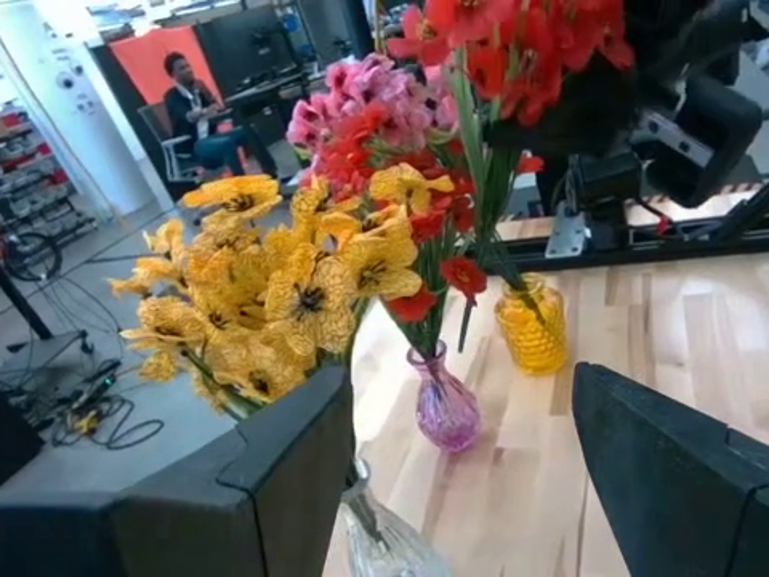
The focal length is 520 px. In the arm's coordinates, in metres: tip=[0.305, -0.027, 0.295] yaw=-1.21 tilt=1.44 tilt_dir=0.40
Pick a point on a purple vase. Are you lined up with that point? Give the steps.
Purple vase: at (447, 403)
Going straight down, the gripper lands: below the image
Error right in the image ≈ -0.044 m
Error up in the image ≈ 0.288 m
Image right, in the arm's axes = (cos(yaw), sin(yaw)) = (cos(-1.21), sin(-1.21)) = (0.353, -0.936)
Image up, in the arm's axes = (-sin(yaw), cos(yaw)) = (0.936, 0.353)
Move = error right · image right + error up · image up = -0.044 · (0.353, -0.936) + 0.288 · (0.936, 0.353) = (0.254, 0.143) m
Goal = tip + move = (0.305, -0.027) + (0.254, 0.143) = (0.559, 0.116) m
Length of the move = √(0.254² + 0.143²) = 0.291 m
Lined up (within 0.02 m)? 0.291 ≥ 0.02, so no
